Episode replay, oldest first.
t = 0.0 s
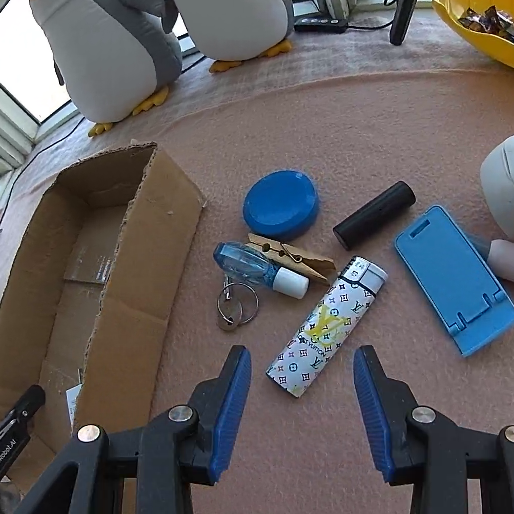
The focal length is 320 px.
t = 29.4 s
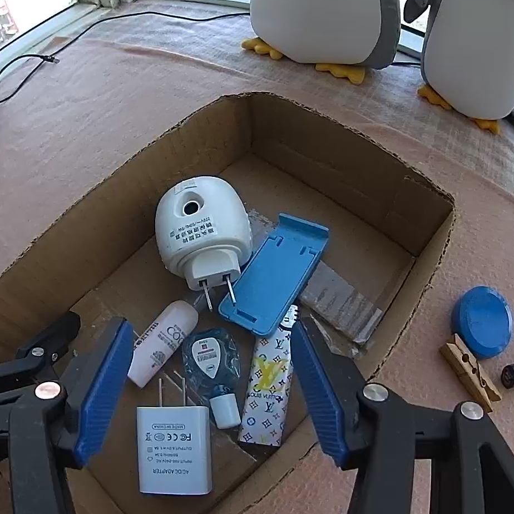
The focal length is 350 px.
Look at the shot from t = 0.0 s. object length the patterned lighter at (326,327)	3.2 inches
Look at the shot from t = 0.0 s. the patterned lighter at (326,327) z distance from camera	6.3 inches
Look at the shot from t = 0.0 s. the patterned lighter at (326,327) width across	0.9 inches
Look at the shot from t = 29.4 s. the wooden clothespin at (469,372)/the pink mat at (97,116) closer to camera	the wooden clothespin
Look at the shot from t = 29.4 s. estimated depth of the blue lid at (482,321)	6.5 inches
